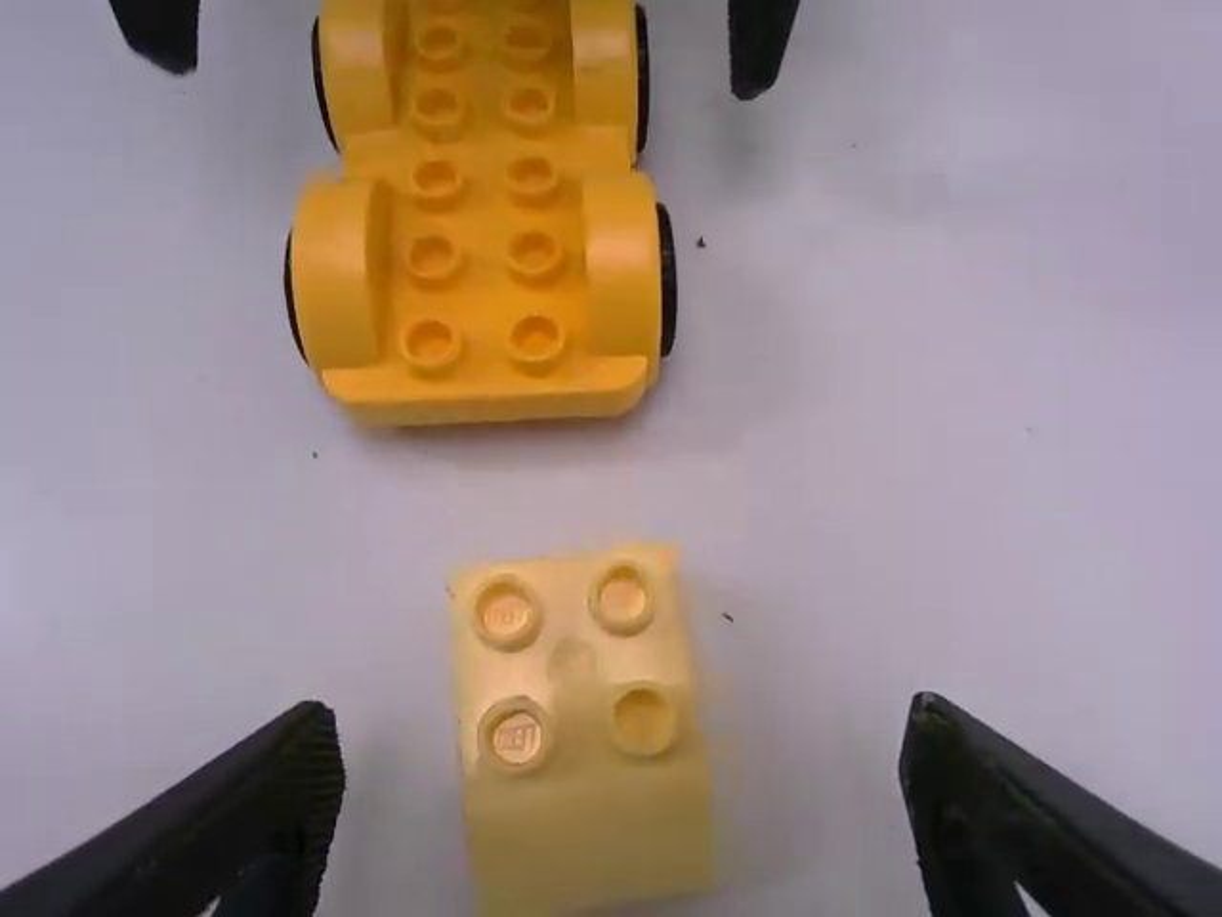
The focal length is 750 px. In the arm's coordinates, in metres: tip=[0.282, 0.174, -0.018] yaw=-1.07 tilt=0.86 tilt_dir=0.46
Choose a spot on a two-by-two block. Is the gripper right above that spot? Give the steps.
Two-by-two block: pixel (583, 734)
Spot straight below the gripper: (618, 743)
Gap right in the image ≈ -0.004 m
Gap up in the image ≈ 0.001 m
Image right, in the arm's axes = (cos(yaw), sin(yaw)) = (cos(-1.07), sin(-1.07)) = (0.480, -0.877)
Image up, in the arm's axes = (-sin(yaw), cos(yaw)) = (0.877, 0.480)
Move = gap right × image right + gap up × image up = -0.004 × (0.480, -0.877) + 0.001 × (0.877, 0.480) = (-0.001, 0.004) m
Target = tip + move = (0.282, 0.174) + (-0.001, 0.004) = (0.281, 0.178) m
Length of the move = √((-0.001)² + 0.004²) = 0.004 m
Lined up (within 0.02 m)? 0.004 < 0.02, so yes
